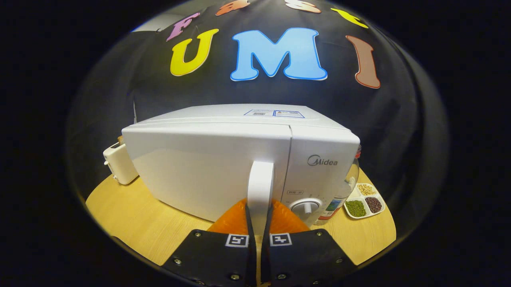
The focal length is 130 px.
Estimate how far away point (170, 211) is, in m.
0.25
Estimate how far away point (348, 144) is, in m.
0.10
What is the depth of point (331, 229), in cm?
20.3
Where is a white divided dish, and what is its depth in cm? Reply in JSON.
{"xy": [363, 201], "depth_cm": 24.5}
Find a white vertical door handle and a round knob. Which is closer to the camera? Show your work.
White vertical door handle: pixel (260, 187), depth ≈ 10.6 cm
Round knob: pixel (307, 206), depth ≈ 13.6 cm
Comparison: 10.6 < 13.6
Closer to the camera: white vertical door handle
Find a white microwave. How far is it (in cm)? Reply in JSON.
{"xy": [207, 167], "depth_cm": 13.5}
